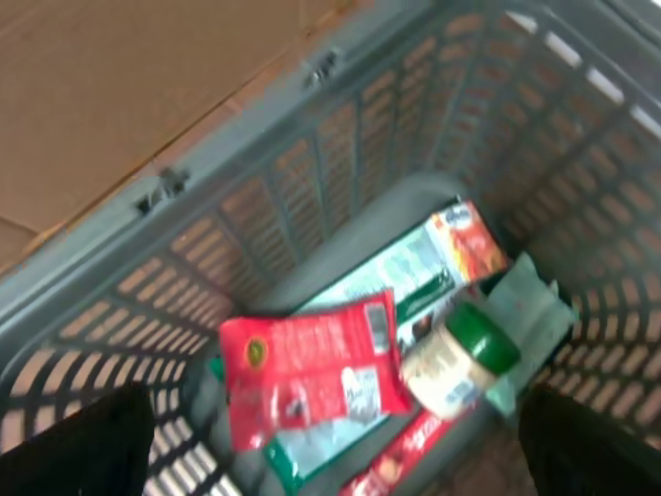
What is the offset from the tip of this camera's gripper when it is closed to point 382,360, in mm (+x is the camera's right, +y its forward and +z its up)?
(46, 305, -67)

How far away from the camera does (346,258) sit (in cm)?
45.8

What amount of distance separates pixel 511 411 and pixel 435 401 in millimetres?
86

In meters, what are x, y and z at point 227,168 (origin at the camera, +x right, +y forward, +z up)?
(-0.053, 0.231, 0.041)

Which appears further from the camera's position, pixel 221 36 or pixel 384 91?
pixel 221 36

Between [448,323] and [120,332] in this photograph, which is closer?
[120,332]

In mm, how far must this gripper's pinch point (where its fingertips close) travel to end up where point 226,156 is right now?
161

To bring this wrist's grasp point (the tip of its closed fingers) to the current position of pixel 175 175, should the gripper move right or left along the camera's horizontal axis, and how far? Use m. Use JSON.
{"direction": "left", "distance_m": 0.075}

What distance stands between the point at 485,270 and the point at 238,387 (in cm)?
25.2

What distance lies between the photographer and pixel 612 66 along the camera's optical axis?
265 millimetres

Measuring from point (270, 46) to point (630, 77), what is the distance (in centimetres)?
37.3

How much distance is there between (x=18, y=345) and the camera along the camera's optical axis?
218mm

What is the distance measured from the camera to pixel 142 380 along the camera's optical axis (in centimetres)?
36.7

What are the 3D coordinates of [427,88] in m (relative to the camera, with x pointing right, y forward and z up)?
(0.073, 0.336, 0.120)

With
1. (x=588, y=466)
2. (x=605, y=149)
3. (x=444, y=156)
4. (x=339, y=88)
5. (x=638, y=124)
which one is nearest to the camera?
(x=588, y=466)

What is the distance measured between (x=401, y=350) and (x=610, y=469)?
368 mm

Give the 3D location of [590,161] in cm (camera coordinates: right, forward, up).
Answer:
(19.0, 32.4, 6.3)

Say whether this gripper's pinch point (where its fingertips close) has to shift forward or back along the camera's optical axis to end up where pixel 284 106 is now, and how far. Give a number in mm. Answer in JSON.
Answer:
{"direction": "forward", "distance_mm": 135}

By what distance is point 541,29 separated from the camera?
0.923ft

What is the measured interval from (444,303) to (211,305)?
8.71 inches

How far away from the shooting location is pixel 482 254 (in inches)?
16.83

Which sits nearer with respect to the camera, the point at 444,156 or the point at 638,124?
the point at 638,124

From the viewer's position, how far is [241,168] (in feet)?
0.787

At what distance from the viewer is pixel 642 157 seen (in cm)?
28.9

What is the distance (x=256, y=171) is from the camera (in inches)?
9.95

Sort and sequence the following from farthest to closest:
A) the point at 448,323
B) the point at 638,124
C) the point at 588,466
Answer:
the point at 448,323
the point at 638,124
the point at 588,466

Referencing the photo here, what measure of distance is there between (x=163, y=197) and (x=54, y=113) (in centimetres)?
24.7
